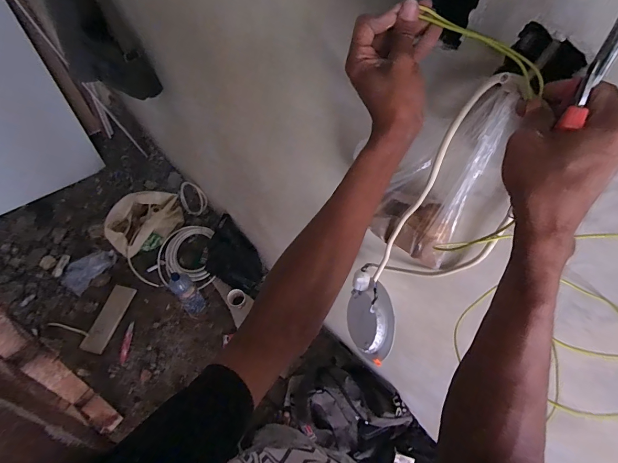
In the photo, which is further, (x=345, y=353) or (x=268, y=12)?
(x=345, y=353)

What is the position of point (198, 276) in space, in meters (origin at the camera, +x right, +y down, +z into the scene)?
(-0.502, 0.205, 1.559)

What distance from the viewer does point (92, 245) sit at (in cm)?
166.6

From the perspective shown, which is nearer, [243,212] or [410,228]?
[410,228]

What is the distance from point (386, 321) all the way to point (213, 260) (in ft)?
3.52

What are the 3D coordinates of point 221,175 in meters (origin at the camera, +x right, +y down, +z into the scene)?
(-0.377, -0.243, 1.487)

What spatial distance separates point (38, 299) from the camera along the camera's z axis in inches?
57.00

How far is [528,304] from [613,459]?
52.6cm

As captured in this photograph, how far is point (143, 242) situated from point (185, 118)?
773mm

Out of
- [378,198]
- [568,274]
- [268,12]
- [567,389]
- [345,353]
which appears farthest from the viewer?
[345,353]

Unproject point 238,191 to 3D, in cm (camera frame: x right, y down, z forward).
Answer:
(-29.7, -16.8, 146.2)

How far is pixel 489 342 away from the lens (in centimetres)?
30.3

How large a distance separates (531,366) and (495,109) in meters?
0.25

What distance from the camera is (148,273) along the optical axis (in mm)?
1612

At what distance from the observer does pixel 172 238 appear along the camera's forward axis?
1642 mm

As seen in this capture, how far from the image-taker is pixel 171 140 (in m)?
1.91

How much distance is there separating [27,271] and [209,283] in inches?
30.43

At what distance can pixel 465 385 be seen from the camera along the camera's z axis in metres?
0.32

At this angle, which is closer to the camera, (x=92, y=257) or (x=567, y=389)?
(x=567, y=389)

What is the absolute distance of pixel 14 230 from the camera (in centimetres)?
157.7

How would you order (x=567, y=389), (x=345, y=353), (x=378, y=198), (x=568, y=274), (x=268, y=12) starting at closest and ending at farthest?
(x=378, y=198) < (x=568, y=274) < (x=567, y=389) < (x=268, y=12) < (x=345, y=353)

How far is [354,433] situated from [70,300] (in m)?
1.27

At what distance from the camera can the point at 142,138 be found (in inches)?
73.69
